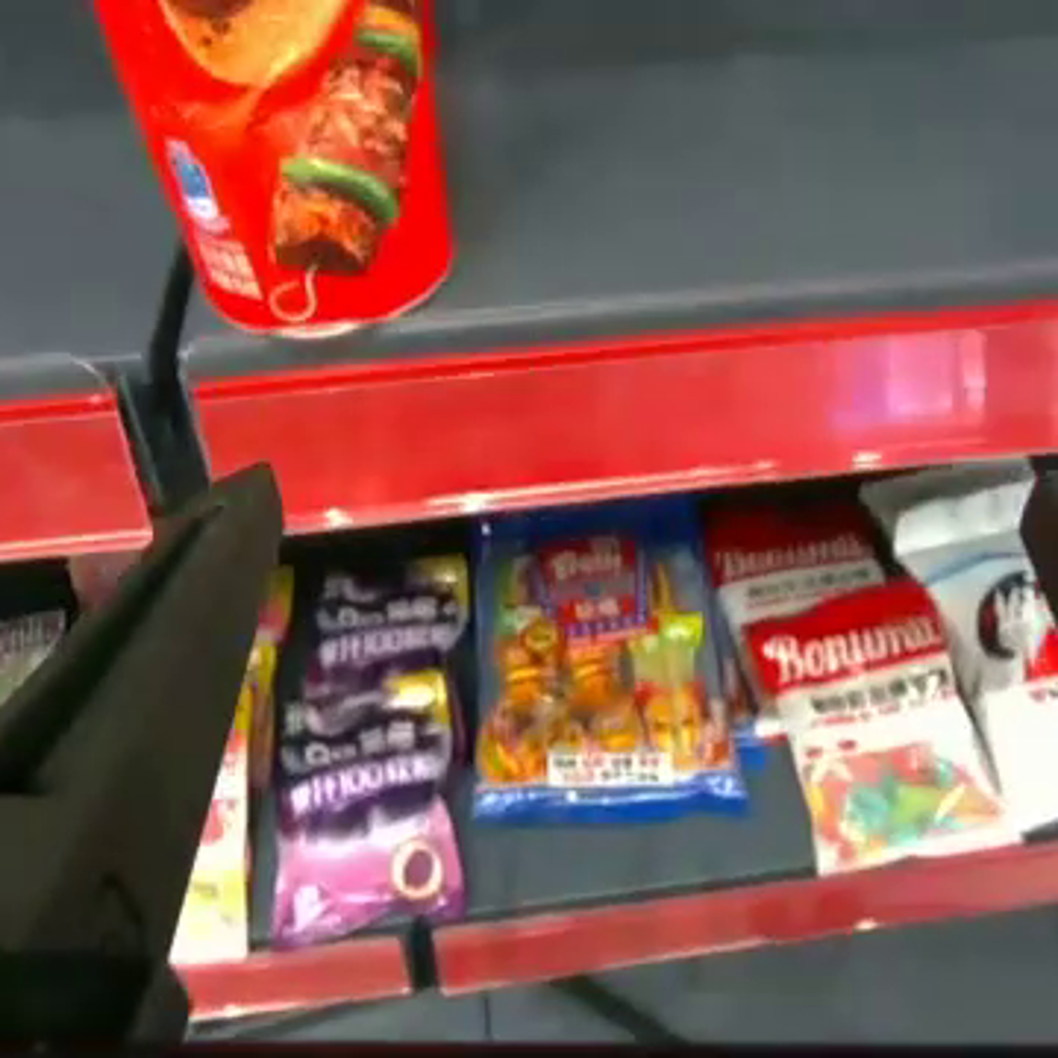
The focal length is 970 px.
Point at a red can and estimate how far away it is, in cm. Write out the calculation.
Position in the image: (283, 148)
Edges: (159, 171), (437, 145)
Apparent size = √((437 − 159)² + (171 − 145)²) = 279 px
Real size ≈ 5.9 cm
Depth = focal length × real size ÷ apparent size = 970 × 5.9 ÷ 279 = 20.5 cm
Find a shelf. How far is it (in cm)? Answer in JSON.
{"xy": [883, 148], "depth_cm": 27.8}
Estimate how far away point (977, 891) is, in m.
0.570
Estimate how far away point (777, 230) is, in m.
0.249
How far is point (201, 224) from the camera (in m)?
0.211
